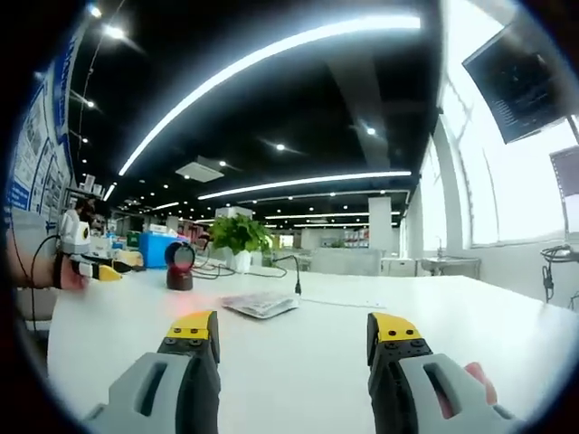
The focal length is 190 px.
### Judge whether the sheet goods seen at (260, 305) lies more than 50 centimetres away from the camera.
No.

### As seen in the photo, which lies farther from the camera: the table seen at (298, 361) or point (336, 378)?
table seen at (298, 361)

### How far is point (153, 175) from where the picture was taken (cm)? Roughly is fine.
411

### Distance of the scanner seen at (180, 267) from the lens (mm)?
448

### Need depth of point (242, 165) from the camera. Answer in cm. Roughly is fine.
402

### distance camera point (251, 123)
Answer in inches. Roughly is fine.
109

